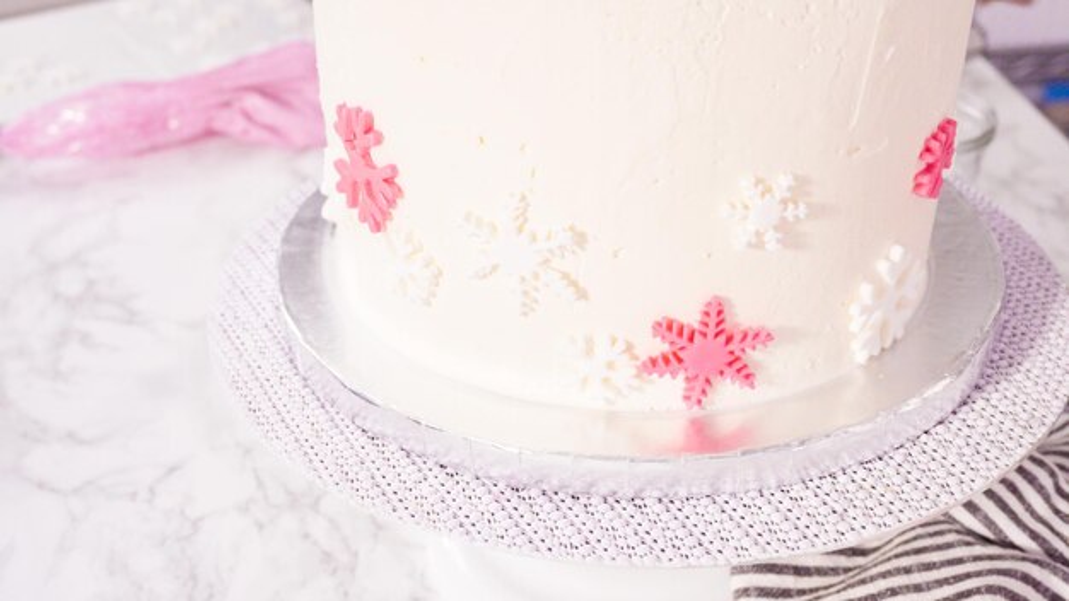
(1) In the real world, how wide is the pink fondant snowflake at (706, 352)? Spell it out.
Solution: Forty-two millimetres.
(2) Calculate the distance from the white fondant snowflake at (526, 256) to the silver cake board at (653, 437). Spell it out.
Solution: Sixty-nine millimetres.
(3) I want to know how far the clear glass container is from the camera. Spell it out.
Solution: Eight hundred eighteen millimetres.
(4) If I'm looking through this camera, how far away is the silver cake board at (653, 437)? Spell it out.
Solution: Five hundred sixty-seven millimetres.
